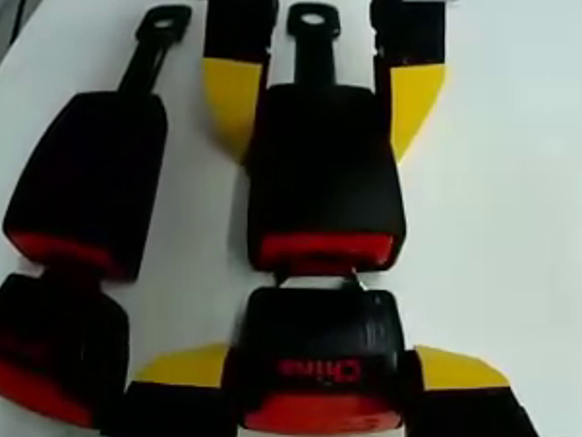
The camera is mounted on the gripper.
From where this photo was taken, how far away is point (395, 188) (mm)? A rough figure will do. 140 mm
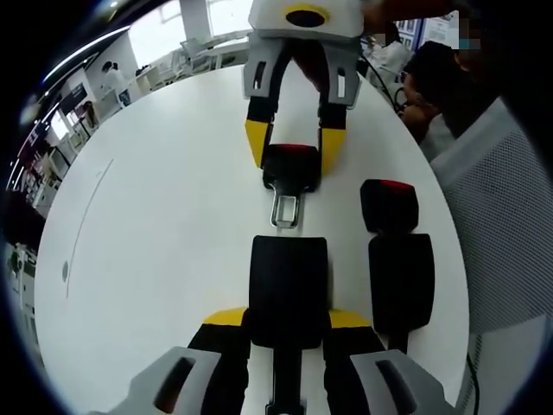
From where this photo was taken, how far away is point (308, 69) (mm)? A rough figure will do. 138 mm
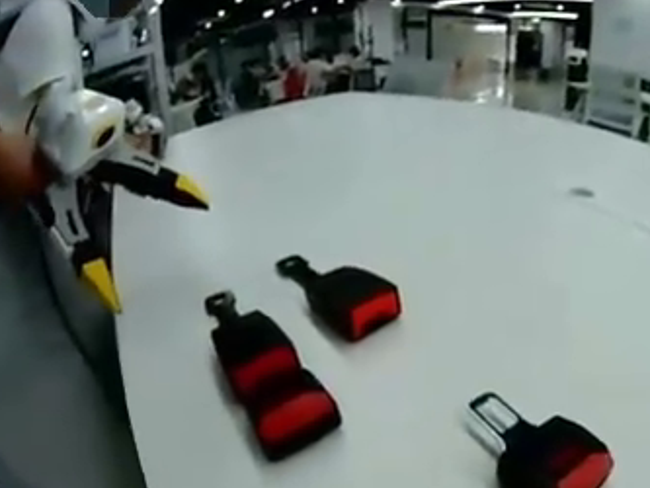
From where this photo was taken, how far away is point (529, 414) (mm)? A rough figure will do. 223 mm
